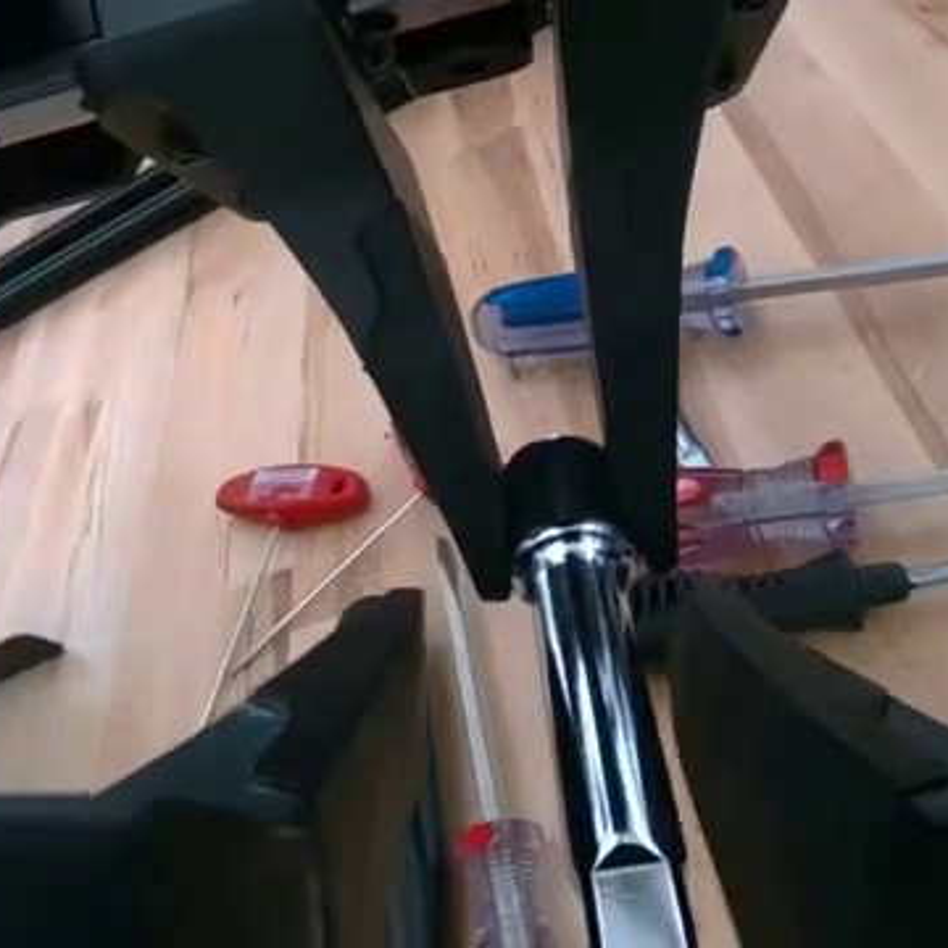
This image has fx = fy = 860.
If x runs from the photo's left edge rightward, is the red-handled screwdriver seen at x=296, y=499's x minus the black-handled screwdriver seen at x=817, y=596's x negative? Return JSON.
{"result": "yes"}
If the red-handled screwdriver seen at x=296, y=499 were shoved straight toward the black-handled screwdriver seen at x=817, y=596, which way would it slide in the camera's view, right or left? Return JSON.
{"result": "right"}
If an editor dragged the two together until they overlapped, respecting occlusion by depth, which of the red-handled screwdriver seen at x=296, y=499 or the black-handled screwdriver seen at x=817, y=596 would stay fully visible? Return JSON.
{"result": "the black-handled screwdriver"}
